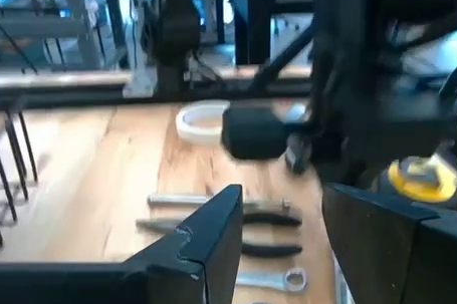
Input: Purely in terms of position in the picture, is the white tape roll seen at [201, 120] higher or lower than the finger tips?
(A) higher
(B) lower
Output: (A) higher
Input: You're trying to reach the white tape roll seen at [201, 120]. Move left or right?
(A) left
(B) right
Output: (A) left
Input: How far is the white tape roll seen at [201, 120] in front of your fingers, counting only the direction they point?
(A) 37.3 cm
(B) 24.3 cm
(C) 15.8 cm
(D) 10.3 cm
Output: (A) 37.3 cm
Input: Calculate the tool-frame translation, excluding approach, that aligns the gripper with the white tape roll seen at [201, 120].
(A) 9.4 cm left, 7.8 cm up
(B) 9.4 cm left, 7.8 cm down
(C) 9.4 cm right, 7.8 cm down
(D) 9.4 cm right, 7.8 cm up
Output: (B) 9.4 cm left, 7.8 cm down
